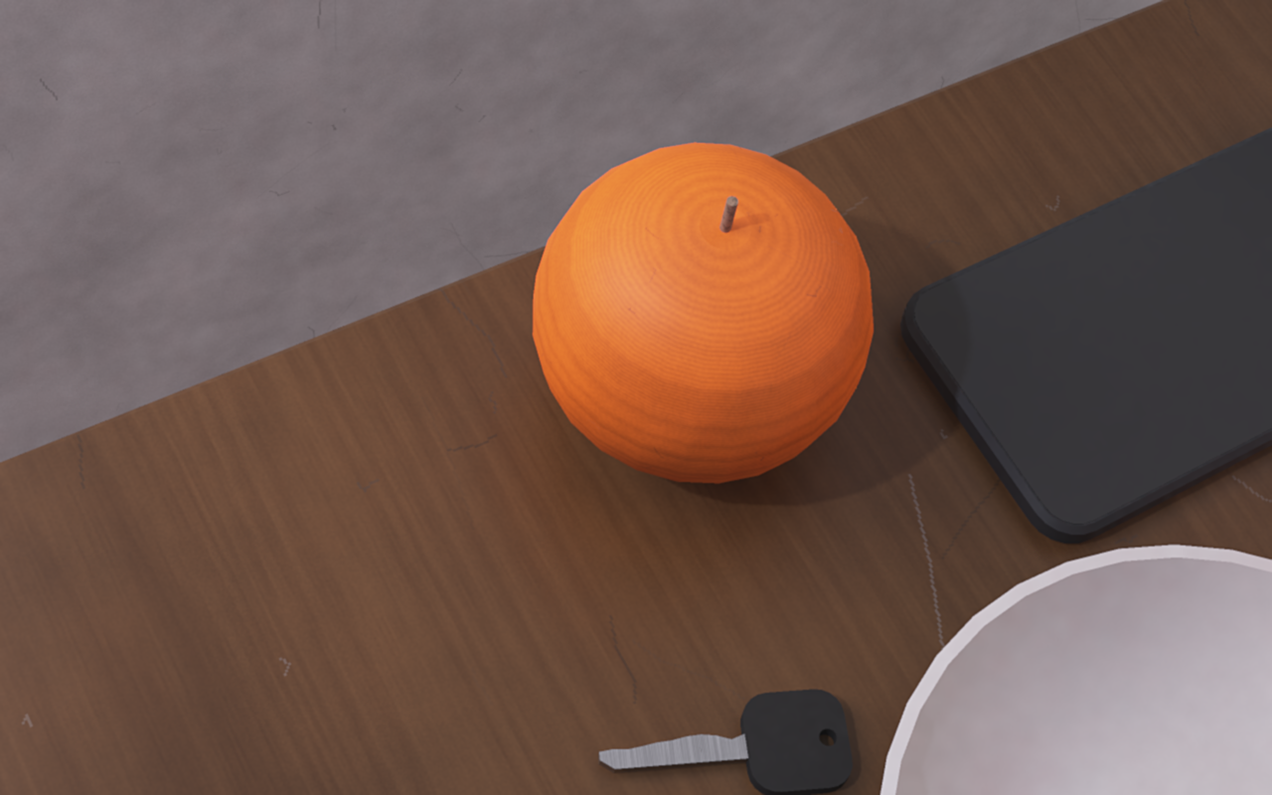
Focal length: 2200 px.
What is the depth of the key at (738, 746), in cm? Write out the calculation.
Real span ~ 5.5 cm
Endpoints: (598, 757), (848, 739)
Span in pixels = sqrt((848 - 598)**2 + (757 - 739)**2) = 251 px
Distance from the camera = focal length * real span / span in pixels = 2200 * 5.5 / 251 = 48.2 cm
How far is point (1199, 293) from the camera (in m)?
0.55
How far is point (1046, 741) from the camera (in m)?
0.48
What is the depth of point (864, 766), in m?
0.48
